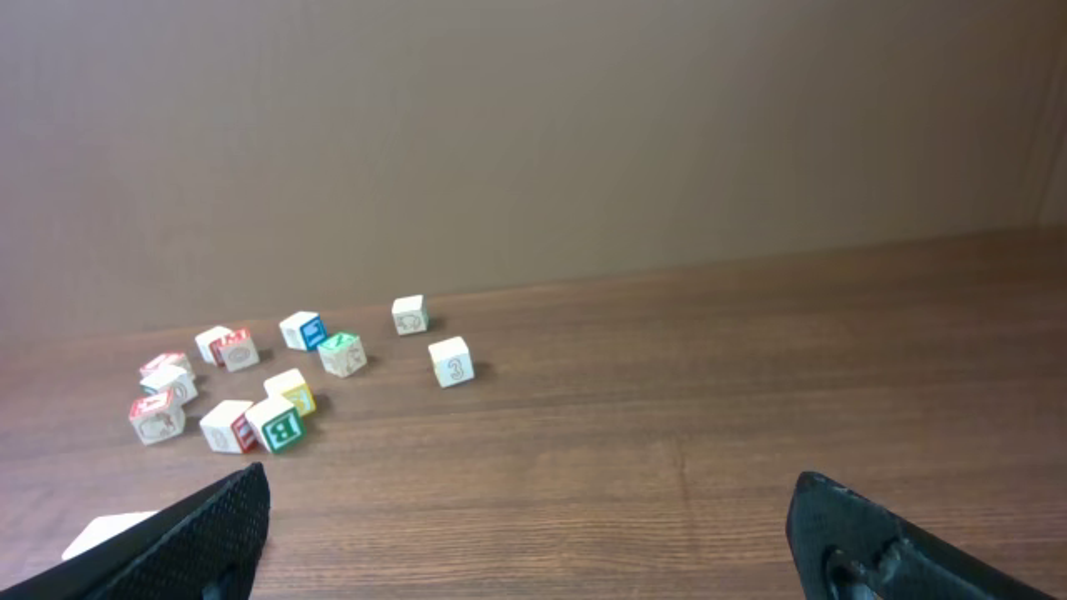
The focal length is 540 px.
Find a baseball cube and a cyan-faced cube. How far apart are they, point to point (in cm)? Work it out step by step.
Baseball cube: pixel (224, 424), depth ~ 41.2 cm
Cyan-faced cube: pixel (272, 417), depth ~ 41.6 cm
Difference in the image plane ~ 3.6 cm
Depth difference = 41.6 - 41.2 = 0.4 cm
Total distance = sqrt(difference in the image plane**2 + depth difference**2) = sqrt(3.6**2 + 0.4**2) = 3.6 cm
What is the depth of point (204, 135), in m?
0.582
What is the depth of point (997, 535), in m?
0.277
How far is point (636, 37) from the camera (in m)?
0.531
